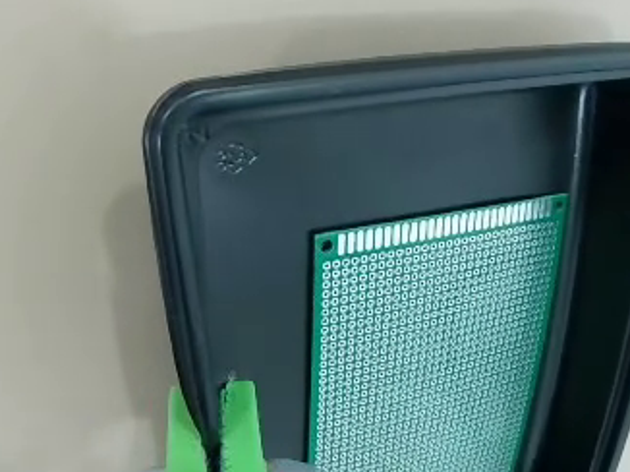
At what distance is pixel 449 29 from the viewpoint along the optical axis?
0.159 m

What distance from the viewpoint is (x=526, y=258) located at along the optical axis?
175 mm

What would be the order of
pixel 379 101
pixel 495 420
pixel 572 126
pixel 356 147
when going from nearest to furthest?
1. pixel 379 101
2. pixel 356 147
3. pixel 572 126
4. pixel 495 420

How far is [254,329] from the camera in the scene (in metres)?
0.154

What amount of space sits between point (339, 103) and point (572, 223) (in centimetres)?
8.9

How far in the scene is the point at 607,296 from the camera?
17.8cm

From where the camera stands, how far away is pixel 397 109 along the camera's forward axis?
14.8cm

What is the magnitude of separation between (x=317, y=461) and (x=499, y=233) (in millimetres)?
74

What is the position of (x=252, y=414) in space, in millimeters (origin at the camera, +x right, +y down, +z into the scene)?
(-12, 35, 133)

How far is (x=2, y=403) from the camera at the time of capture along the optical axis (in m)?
0.150

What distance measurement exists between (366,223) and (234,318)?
0.117 feet

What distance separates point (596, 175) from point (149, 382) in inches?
4.89

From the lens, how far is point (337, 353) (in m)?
0.165

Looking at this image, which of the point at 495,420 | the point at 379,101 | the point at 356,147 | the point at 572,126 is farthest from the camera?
the point at 495,420

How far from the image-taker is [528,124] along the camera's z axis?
162mm

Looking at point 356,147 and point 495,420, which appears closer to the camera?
point 356,147

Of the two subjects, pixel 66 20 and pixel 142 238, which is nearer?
pixel 66 20

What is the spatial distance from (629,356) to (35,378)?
153 mm

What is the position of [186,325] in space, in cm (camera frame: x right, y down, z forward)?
(-2.2, 1.6, 12.1)

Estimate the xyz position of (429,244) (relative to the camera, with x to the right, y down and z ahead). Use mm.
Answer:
(27, 2, 162)

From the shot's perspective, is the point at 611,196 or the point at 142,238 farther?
the point at 611,196

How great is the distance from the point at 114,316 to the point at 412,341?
0.238 ft

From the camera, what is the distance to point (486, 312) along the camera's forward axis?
0.177 m
